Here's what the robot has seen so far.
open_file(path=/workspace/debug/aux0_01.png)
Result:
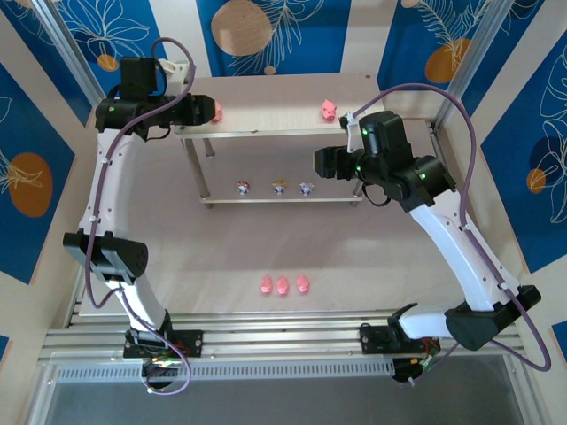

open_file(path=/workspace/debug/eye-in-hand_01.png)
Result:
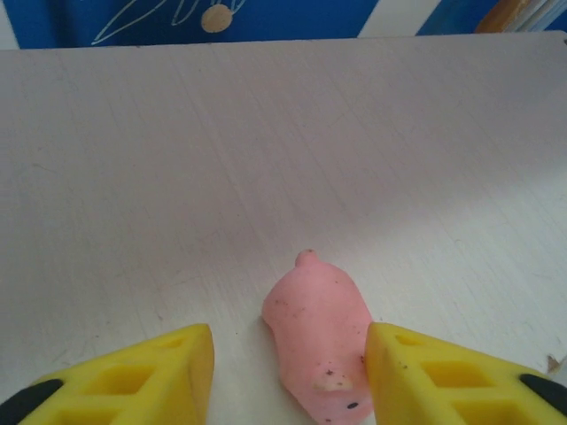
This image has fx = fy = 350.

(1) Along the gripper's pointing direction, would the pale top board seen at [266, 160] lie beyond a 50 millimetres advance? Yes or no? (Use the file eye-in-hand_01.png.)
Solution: yes
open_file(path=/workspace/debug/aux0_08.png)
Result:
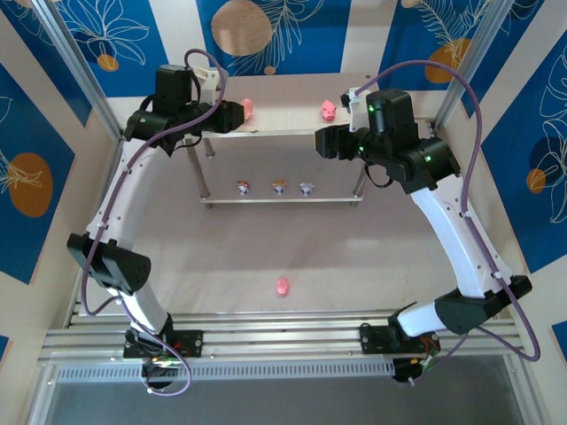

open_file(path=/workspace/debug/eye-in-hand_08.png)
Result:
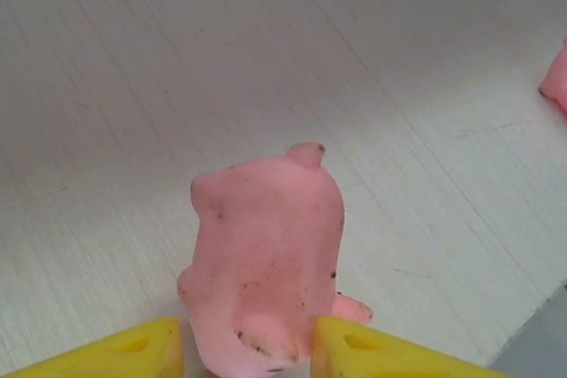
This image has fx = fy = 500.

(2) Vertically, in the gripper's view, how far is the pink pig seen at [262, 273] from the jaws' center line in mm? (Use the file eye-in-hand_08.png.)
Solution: up: 18
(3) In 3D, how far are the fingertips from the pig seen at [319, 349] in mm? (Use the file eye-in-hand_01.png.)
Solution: 8
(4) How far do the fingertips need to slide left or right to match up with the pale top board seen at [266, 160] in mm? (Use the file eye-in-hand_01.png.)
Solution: left: 9
